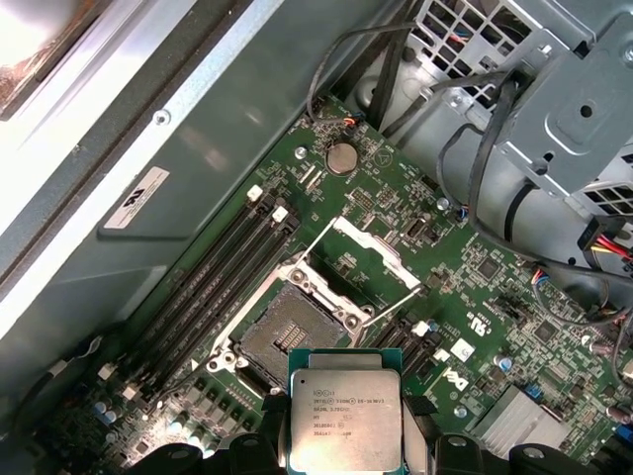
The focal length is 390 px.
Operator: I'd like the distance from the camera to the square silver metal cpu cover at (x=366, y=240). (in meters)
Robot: ~0.26 meters
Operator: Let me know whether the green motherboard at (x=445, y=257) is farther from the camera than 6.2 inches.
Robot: yep
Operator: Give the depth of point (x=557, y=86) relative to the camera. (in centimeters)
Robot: ~18 centimeters
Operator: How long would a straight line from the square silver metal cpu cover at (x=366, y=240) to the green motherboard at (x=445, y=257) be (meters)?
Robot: ~0.05 meters
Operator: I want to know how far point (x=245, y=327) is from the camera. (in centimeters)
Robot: ~26 centimeters
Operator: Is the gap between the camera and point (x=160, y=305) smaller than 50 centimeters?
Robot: yep
